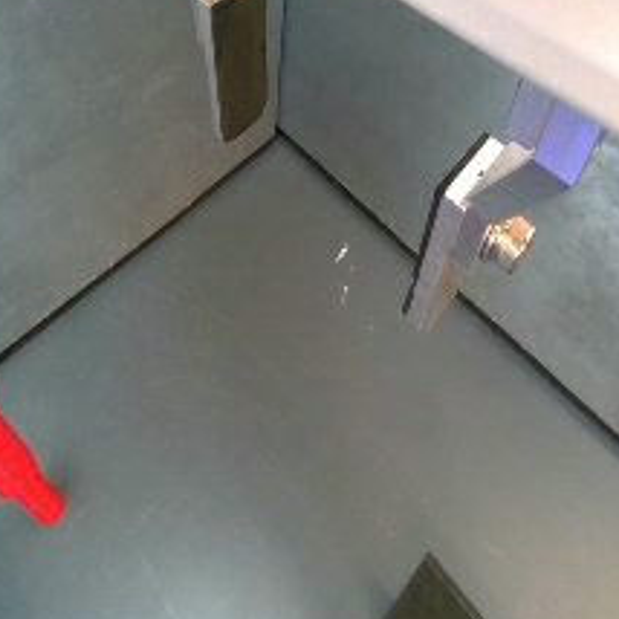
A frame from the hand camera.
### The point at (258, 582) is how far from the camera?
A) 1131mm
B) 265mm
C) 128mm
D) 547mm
B) 265mm

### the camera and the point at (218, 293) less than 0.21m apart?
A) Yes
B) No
B) No

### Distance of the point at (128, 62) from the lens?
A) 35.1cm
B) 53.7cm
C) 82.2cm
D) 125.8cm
A) 35.1cm

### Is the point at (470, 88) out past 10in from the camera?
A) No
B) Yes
B) Yes

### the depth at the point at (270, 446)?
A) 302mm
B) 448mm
A) 302mm

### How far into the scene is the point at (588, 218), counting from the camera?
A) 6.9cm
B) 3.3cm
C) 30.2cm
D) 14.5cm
C) 30.2cm

